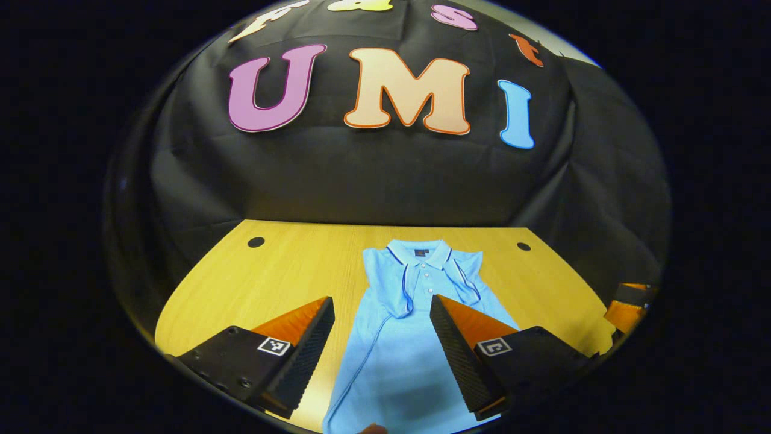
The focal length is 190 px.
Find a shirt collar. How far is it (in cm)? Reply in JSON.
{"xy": [400, 246], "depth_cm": 47.0}
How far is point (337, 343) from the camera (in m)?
0.232
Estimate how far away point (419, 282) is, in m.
0.368
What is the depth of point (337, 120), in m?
0.399
